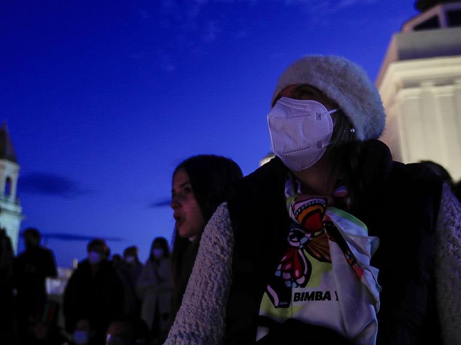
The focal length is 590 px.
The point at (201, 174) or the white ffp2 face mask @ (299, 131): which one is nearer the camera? The white ffp2 face mask @ (299, 131).
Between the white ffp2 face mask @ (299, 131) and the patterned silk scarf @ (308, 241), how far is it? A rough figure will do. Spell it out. One foot.
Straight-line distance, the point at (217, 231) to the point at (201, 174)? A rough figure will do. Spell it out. Two feet.
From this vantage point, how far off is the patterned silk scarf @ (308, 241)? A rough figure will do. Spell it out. Four feet.
